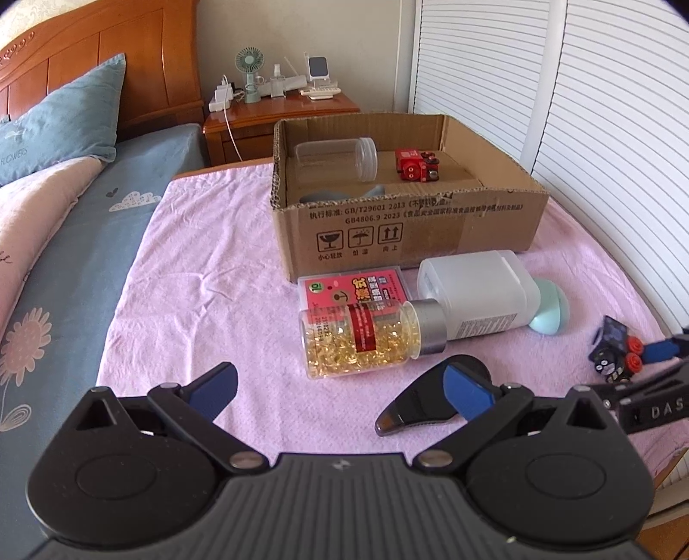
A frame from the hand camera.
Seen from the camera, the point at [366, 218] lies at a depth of 9.2 in.
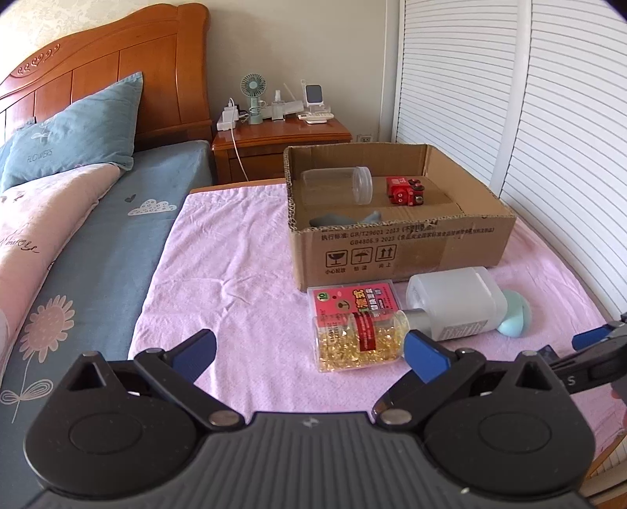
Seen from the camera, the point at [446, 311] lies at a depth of 8.7 in.
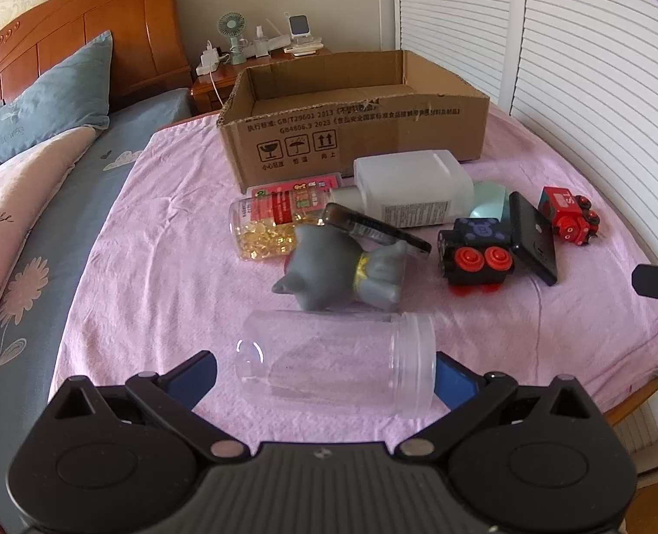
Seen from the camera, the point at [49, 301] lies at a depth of 13.2 in.
